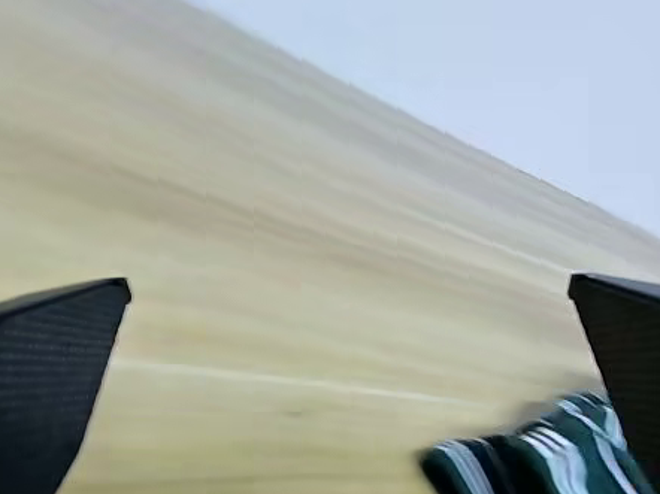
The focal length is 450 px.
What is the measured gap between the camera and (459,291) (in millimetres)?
323

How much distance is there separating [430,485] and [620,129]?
2.284ft

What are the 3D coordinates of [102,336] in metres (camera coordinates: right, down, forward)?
(-0.044, 0.017, 0.085)

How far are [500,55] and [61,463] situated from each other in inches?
25.62

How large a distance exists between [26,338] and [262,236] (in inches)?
7.60

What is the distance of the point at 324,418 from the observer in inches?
7.06

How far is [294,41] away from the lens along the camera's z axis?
538 mm

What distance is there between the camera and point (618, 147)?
2.326ft

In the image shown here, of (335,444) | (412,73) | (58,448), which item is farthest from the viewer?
(412,73)

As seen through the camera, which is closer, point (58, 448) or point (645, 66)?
point (58, 448)

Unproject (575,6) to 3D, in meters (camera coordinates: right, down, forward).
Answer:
(0.297, -0.291, 0.578)

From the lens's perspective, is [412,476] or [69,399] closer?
[69,399]

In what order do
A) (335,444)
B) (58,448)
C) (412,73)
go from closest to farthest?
(58,448) → (335,444) → (412,73)

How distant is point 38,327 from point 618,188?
85.2 cm

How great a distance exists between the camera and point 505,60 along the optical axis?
1.979ft

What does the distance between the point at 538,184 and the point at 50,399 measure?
738mm

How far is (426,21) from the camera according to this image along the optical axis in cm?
55.5

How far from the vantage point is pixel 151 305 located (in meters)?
0.178

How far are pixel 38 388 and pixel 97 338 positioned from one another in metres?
0.018

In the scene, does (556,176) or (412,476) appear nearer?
(412,476)

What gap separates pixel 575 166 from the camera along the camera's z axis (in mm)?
716

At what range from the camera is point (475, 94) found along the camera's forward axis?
62.4 centimetres

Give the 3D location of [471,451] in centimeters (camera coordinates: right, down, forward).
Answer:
(6.2, 9.1, 19.8)
